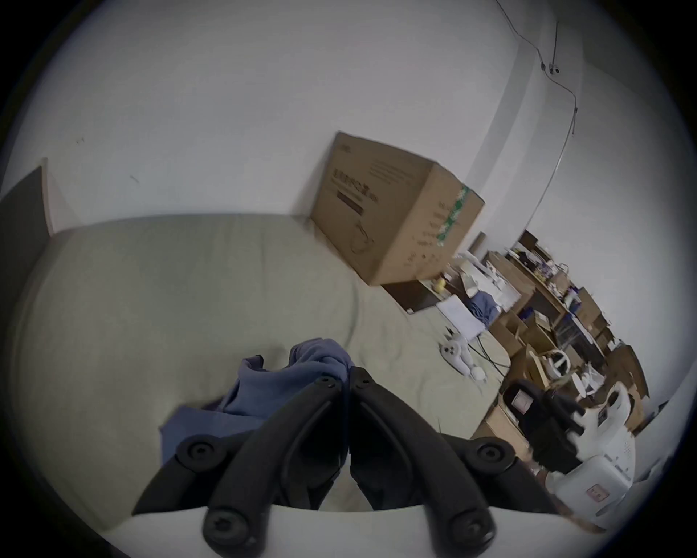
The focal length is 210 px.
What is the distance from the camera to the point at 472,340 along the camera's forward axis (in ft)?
2.39

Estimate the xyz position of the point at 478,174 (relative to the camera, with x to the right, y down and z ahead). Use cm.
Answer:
(127.8, -104.2, 161.1)

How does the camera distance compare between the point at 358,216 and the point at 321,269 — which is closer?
the point at 321,269

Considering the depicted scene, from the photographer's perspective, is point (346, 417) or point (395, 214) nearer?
point (346, 417)

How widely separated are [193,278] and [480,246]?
9.580 ft

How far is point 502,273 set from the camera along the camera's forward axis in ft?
4.37

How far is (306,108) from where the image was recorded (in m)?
0.71

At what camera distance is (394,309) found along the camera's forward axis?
71.0cm

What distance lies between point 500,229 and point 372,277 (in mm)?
2458

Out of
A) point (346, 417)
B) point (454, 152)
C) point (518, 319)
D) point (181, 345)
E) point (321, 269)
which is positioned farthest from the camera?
point (454, 152)

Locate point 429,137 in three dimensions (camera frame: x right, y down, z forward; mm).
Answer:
(557, -981, 1138)

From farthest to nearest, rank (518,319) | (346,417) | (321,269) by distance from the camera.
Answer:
(518,319), (321,269), (346,417)

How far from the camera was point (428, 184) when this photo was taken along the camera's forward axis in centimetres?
55.9

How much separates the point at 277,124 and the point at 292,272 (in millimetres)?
673

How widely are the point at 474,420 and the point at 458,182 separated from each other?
77.9cm

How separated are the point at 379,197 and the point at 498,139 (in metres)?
1.84

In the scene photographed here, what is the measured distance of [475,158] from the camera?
1560 millimetres

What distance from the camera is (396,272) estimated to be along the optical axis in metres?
0.81

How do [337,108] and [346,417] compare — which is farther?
[337,108]

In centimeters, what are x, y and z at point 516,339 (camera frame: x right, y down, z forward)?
(97.0, 34.4, 90.5)

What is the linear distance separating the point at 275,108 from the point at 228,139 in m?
0.24

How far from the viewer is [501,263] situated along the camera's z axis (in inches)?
53.44

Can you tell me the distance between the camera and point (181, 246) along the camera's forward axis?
21.48 inches
